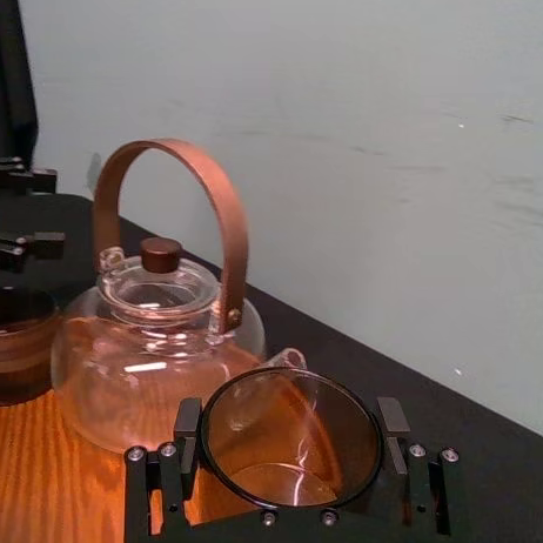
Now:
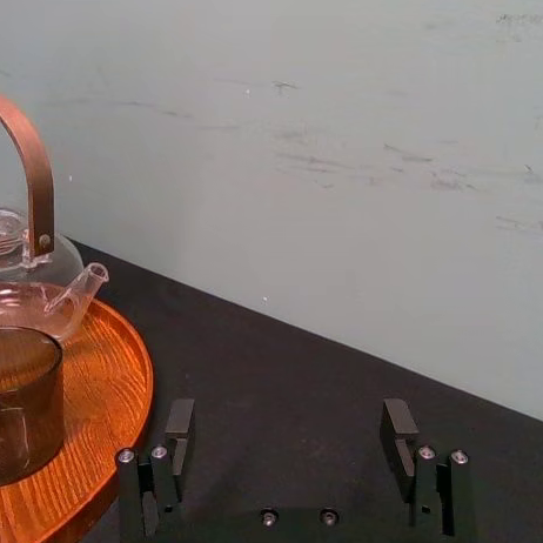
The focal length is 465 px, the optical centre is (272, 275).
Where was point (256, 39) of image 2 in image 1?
[481, 63]
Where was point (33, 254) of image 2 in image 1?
[221, 330]
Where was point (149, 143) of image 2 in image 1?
[329, 182]
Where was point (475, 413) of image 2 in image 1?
out of view
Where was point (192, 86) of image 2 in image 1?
[388, 119]
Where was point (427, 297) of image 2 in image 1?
out of view
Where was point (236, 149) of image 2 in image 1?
[439, 195]
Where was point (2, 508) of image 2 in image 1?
out of view
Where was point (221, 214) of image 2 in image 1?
[411, 268]
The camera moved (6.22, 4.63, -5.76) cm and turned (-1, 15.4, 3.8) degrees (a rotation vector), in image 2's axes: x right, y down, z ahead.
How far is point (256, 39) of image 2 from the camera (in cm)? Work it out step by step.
In image 1: (481, 63)
Lens distortion: small
Without the rotation = (481, 63) rotated by (1, -15.4, -3.8) degrees = (332, 61)
Disparity in x = 332 − 256 = 76 px
Pixels from centre = 332 − 272 = 60 px
Depth = (focal length × move right − pixels from centre × move ahead) / disparity = (465 × 6.22 − 60 × (-5.76)) / 76 = (2892.3 − (-345.6)) / 76 = 3237.9 / 76 = 42.6 cm
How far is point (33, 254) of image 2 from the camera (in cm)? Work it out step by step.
In image 1: (221, 330)
Lens distortion: small
Without the rotation = (221, 330) rotated by (1, -15.4, -3.8) degrees = (92, 333)
Disparity in y = 333 − 254 = 79 px
Pixels from centre = 333 − 275 = 58 px
Depth = (focal length × move down − pixels from centre × move ahead) / disparity = (465 × 4.63 − 58 × (-5.76)) / 79 = (2152.95 − (-334.08)) / 79 = 2487.03 / 79 = 31.5 cm
